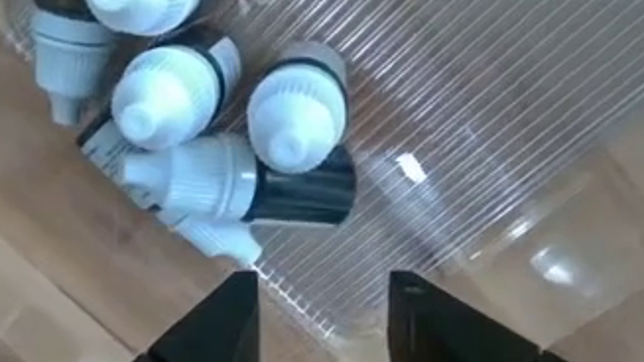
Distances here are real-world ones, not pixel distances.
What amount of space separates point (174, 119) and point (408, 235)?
7.4cm

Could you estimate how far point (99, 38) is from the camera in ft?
0.412

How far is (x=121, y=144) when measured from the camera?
0.437ft

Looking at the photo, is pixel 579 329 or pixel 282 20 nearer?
pixel 282 20

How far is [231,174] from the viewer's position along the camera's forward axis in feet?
0.425

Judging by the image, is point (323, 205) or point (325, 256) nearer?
point (323, 205)

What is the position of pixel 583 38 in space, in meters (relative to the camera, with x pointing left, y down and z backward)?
(-0.057, -0.032, -0.147)

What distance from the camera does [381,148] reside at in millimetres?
157

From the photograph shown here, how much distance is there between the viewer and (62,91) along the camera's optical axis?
0.131 m

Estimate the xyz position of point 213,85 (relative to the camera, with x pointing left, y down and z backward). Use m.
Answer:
(0.021, -0.018, -0.119)

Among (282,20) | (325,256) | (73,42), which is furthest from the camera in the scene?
(325,256)

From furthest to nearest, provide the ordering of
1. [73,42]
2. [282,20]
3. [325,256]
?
[325,256], [282,20], [73,42]

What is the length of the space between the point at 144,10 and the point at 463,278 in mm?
105

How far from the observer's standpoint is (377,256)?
0.167 m

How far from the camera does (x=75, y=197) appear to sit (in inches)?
6.39

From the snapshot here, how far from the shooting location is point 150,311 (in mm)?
174

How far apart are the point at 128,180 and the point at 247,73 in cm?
3.9

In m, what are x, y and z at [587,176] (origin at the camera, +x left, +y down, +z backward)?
(-0.063, -0.001, -0.158)

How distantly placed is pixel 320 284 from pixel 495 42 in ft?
0.242

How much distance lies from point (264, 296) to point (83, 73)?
0.076m

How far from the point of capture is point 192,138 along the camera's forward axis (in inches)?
4.92

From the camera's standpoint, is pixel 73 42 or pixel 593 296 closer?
pixel 73 42
